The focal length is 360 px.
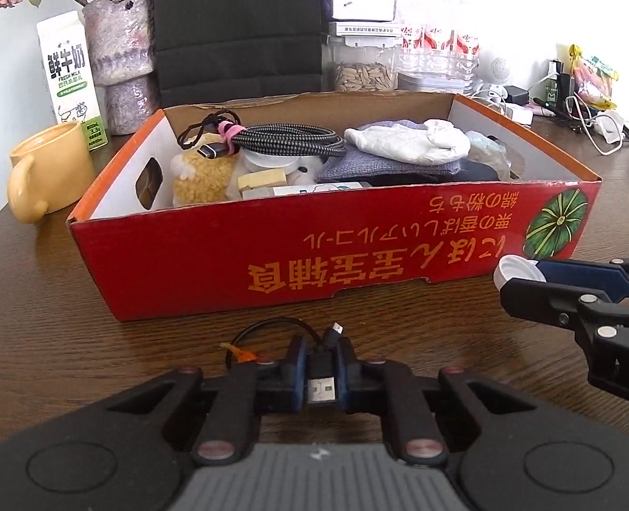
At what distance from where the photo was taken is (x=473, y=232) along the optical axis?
188mm

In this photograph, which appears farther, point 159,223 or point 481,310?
point 481,310

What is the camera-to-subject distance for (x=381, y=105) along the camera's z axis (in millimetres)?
358

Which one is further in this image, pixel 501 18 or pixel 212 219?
pixel 501 18

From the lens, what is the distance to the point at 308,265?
0.183 metres

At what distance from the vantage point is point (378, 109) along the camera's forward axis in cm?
35.9

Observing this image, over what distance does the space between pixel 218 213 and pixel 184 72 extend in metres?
0.440

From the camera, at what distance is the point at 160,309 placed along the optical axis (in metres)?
0.187

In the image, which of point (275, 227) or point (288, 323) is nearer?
point (275, 227)

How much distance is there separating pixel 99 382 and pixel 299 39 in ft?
1.646

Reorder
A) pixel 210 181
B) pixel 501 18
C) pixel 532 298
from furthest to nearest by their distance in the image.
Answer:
1. pixel 501 18
2. pixel 210 181
3. pixel 532 298

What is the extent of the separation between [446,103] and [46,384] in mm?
447

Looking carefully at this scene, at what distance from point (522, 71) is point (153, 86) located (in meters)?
0.754

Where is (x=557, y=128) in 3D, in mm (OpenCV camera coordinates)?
(477, -252, 549)

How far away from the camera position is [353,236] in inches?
6.90

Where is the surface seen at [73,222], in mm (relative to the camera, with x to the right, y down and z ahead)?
(-117, -16, 145)

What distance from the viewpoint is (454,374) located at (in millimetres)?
88

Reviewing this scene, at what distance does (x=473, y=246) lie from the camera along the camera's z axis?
195 mm

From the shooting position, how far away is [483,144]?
254mm

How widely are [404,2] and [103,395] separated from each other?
69.2 centimetres

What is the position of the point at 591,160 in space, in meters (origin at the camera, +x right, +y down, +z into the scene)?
(0.438, -0.153, 0.422)

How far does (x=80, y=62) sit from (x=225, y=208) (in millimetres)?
469

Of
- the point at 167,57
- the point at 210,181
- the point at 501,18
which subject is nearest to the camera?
the point at 210,181
